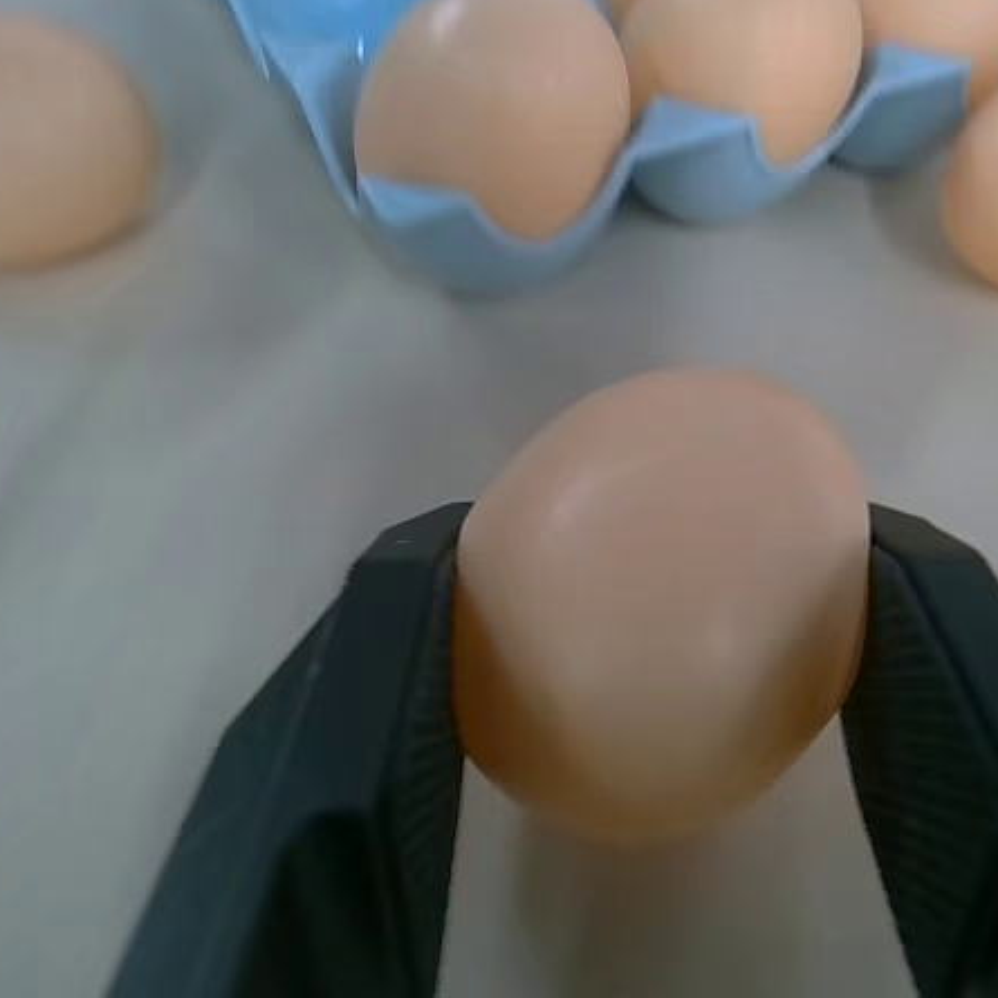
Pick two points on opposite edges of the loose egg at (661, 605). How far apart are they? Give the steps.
Actual span ≈ 4.4 cm
Opposite edges: (661, 373), (661, 837)
Span in pixels = 837 − 373 = 464 px
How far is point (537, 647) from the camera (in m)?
0.07
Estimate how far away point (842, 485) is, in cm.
8.4
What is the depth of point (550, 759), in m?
0.07
